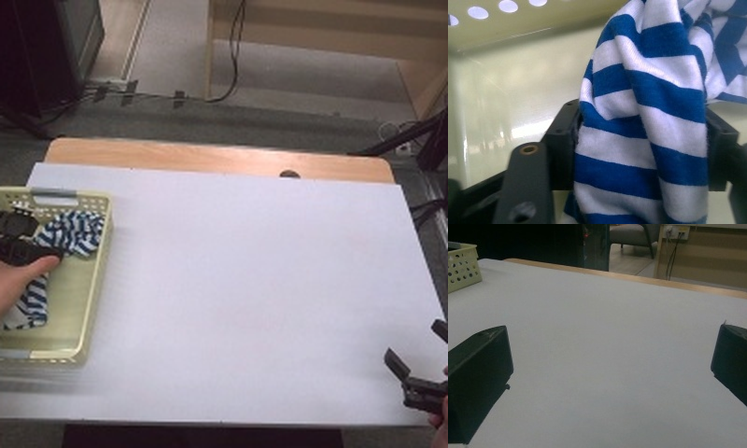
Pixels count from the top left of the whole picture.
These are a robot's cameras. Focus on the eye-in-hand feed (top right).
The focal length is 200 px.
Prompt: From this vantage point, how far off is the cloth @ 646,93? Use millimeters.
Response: ~62 mm.

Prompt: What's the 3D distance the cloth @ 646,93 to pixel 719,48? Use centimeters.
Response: ~5.6 cm.

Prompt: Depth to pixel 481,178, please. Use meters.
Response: ~0.108 m.

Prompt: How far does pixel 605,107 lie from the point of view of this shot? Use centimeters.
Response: ~7.3 cm.

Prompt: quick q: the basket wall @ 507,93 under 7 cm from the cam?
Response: No.

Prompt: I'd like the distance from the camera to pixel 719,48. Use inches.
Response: ~3.5 in.

